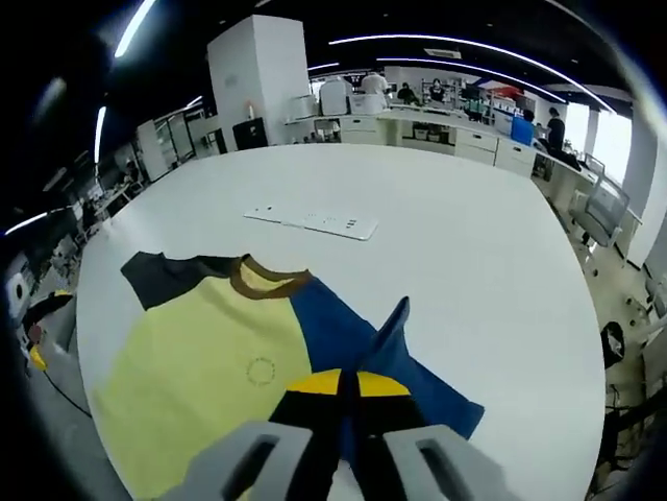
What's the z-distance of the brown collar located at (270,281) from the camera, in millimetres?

It's 291 millimetres away.

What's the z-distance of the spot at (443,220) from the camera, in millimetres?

It's 371 millimetres away.

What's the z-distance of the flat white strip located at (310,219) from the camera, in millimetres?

It's 400 millimetres away.

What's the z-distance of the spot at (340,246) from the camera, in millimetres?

It's 338 millimetres away.

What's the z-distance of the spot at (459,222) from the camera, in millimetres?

It's 364 millimetres away.

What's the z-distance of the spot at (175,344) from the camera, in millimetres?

It's 220 millimetres away.

